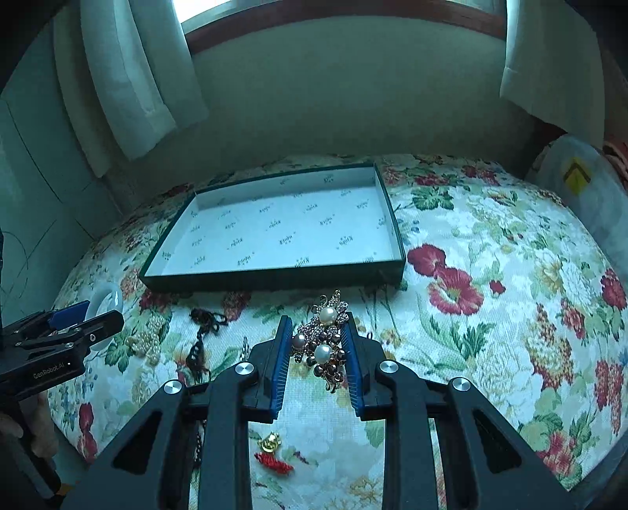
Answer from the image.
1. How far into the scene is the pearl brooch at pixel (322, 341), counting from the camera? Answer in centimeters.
11.5 centimeters.
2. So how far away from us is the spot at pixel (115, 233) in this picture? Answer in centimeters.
46.3 centimeters.
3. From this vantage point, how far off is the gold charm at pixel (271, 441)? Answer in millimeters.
146 millimeters.
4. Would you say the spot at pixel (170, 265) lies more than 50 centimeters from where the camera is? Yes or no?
No.
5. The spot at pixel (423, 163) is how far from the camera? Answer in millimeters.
446 millimeters.
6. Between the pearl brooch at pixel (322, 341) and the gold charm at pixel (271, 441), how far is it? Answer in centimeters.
11.0 centimeters.
